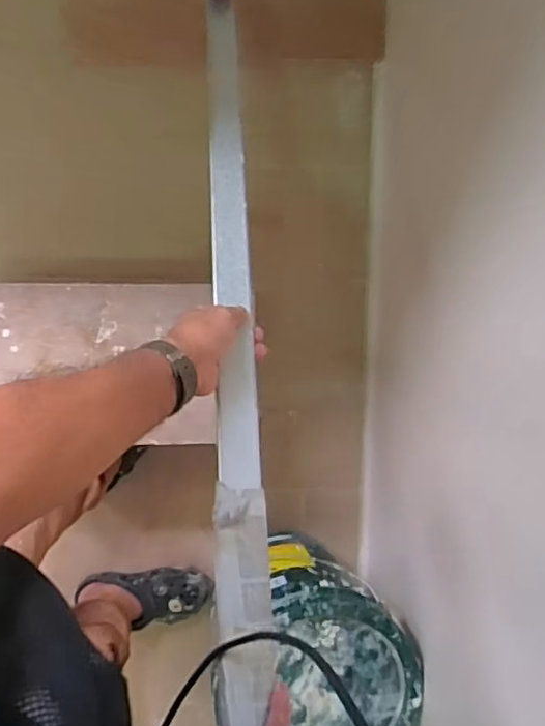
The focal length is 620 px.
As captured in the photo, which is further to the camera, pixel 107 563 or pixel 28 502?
pixel 107 563

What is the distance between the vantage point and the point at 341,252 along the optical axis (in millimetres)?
1166

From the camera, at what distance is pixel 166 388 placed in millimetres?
456

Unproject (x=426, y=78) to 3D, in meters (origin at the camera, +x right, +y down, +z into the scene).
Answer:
(0.235, -0.437, 0.964)

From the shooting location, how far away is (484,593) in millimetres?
732

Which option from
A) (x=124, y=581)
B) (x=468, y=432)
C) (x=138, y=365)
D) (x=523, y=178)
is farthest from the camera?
(x=124, y=581)

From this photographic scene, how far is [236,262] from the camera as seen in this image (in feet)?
2.044

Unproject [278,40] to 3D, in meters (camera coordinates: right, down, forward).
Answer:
(0.009, -0.555, 1.072)

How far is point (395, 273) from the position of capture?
41.43 inches

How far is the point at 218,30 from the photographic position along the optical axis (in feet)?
2.519

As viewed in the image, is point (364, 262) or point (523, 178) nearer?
point (523, 178)

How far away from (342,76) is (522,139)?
0.522 m

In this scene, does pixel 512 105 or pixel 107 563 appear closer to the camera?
pixel 512 105

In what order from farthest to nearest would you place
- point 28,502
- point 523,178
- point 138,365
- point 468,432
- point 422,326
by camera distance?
point 422,326 → point 468,432 → point 523,178 → point 138,365 → point 28,502

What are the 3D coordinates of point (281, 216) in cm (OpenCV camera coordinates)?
(1.6, -27.3, 115.6)

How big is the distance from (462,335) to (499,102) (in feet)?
0.909

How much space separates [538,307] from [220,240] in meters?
0.322

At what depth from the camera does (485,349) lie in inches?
29.00

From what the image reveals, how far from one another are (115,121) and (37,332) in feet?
1.409

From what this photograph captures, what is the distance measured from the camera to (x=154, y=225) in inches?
43.67

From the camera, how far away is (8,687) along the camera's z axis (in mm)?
313

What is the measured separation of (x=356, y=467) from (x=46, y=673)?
93.2 cm

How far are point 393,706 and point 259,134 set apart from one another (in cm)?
97.7
